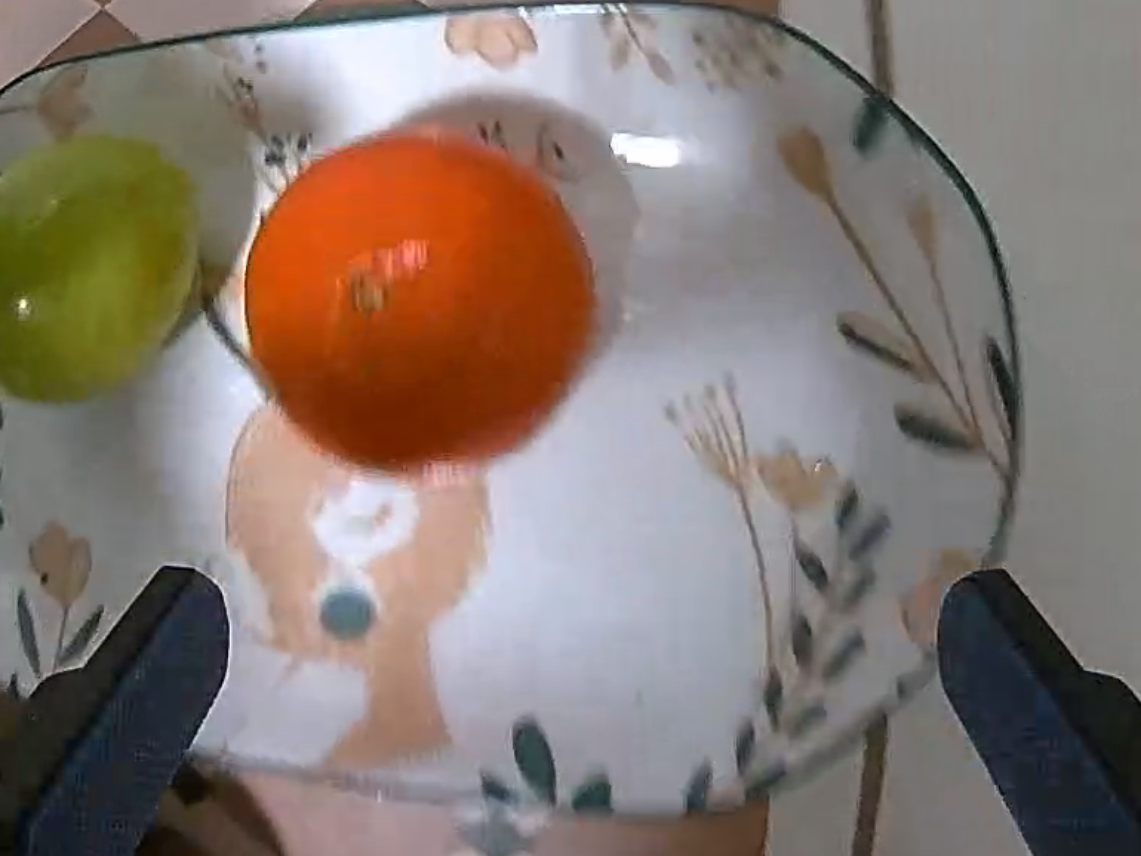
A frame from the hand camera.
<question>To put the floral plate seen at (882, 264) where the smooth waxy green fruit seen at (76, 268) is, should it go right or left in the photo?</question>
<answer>Left.</answer>
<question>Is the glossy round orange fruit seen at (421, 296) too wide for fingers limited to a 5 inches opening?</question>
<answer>No.</answer>
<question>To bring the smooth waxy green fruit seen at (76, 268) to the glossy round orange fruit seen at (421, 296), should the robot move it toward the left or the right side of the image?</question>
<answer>Right.</answer>
